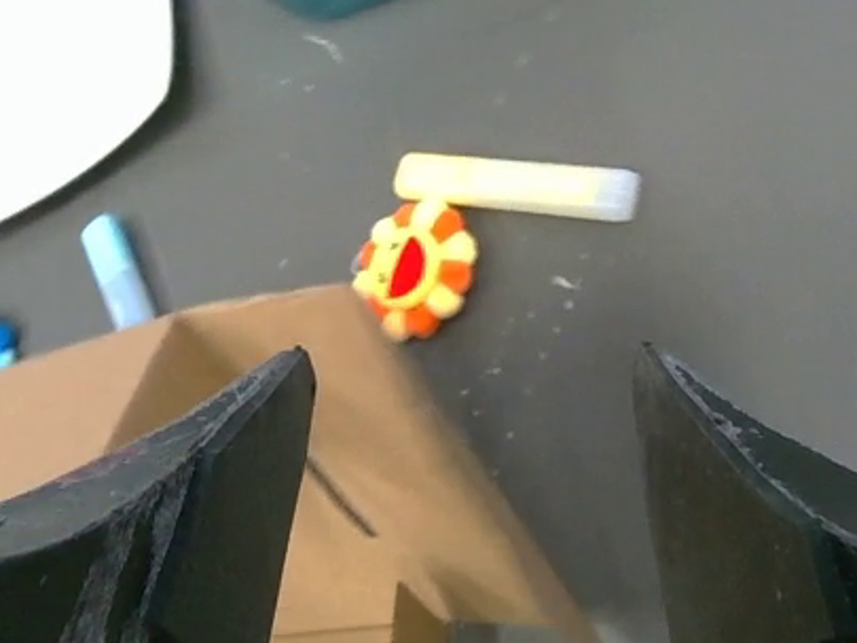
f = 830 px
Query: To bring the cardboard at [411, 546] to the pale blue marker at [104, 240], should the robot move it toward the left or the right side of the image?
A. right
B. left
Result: B
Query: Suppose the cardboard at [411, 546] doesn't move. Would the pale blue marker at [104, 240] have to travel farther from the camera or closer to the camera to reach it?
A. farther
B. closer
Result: B
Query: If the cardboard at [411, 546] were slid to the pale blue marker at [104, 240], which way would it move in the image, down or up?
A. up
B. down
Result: A
